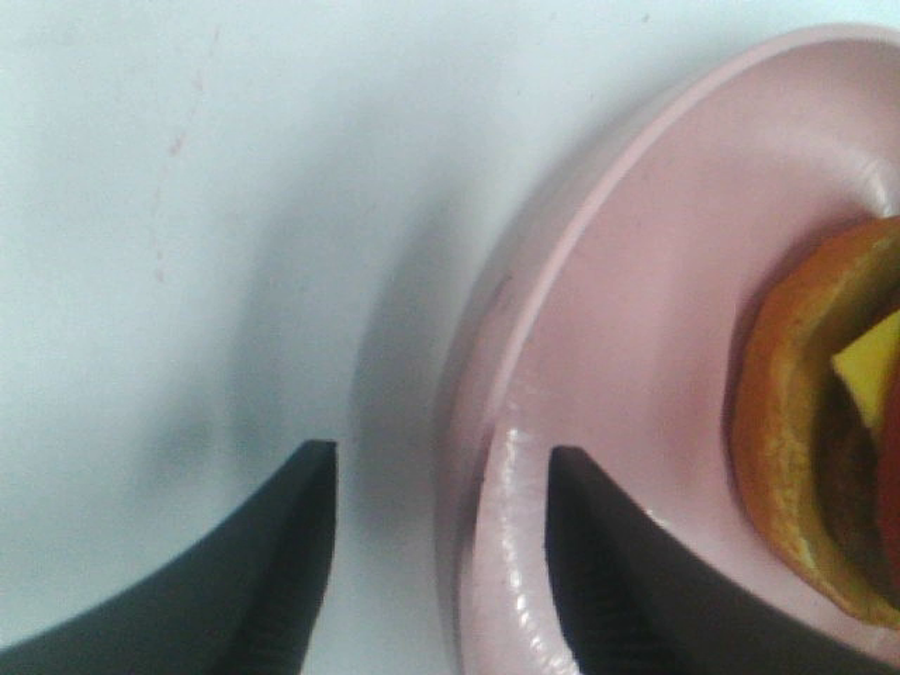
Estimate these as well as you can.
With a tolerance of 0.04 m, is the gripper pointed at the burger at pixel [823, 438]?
no
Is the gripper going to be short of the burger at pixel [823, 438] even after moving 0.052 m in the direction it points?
no
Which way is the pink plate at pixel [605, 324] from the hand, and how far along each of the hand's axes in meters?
right by 0.04 m, up by 0.01 m and forward by 0.04 m
